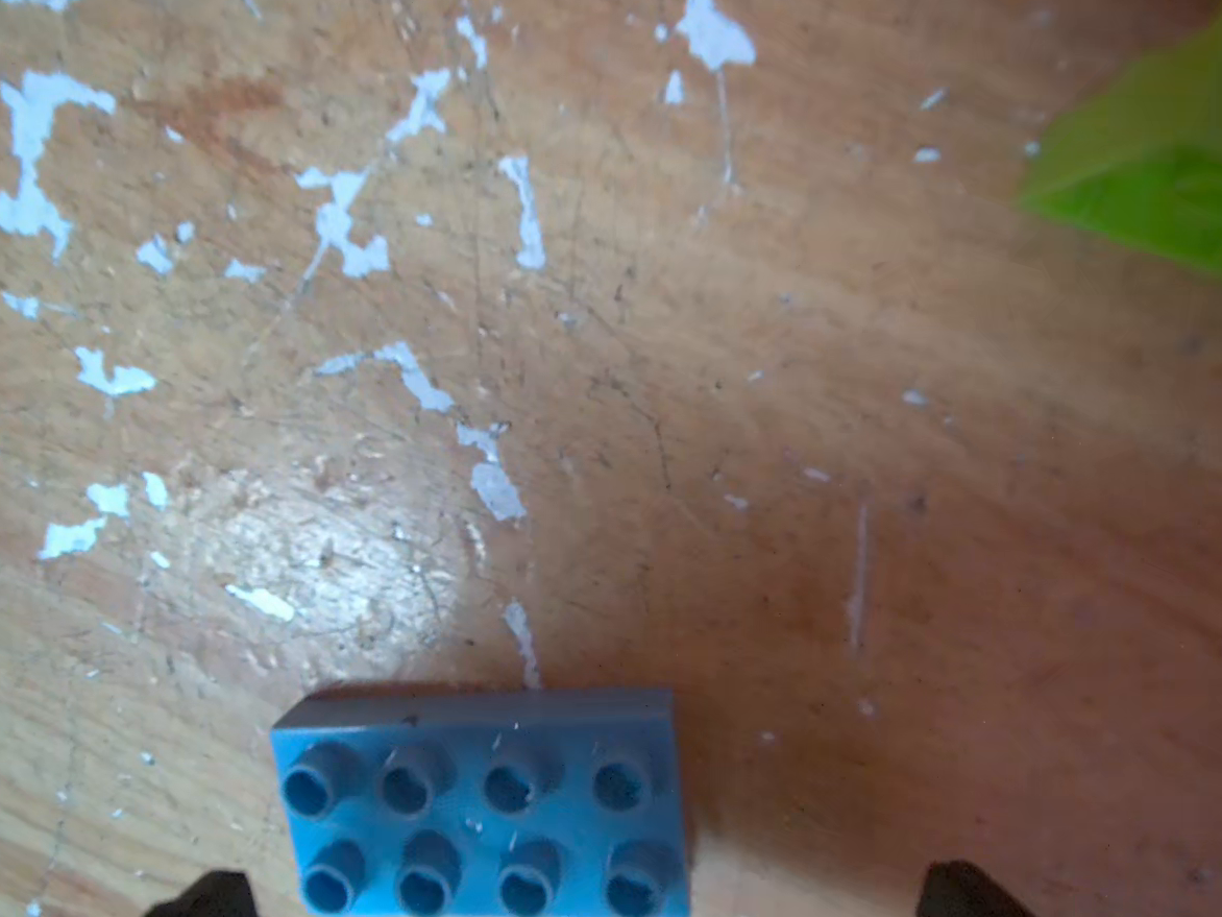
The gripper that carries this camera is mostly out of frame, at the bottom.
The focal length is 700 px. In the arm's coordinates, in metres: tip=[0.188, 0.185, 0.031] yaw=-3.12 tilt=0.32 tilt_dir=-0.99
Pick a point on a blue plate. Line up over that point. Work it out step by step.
Blue plate: at (484, 816)
Going straight down, the gripper lands at: (602, 854)
Offset right in the image: about -0.019 m
Offset up in the image: about 0.002 m
Image right, in the arm's axes = (cos(yaw), sin(yaw)) = (cos(-3.12), sin(-3.12)) = (-1.000, -0.022)
Image up, in the arm's axes = (-sin(yaw), cos(yaw)) = (0.022, -1.000)
Move = offset right * image right + offset up * image up = -0.019 * (-1.000, -0.022) + 0.002 * (0.022, -1.000) = (0.019, -0.002) m
Goal = tip + move = (0.188, 0.185) + (0.019, -0.002) = (0.207, 0.183) m
Distance to move = sqrt(0.019^2 + (-0.002)^2) = 0.019 m
Lined up to begin with (within 0.02 m)? 0.019 < 0.02, so yes
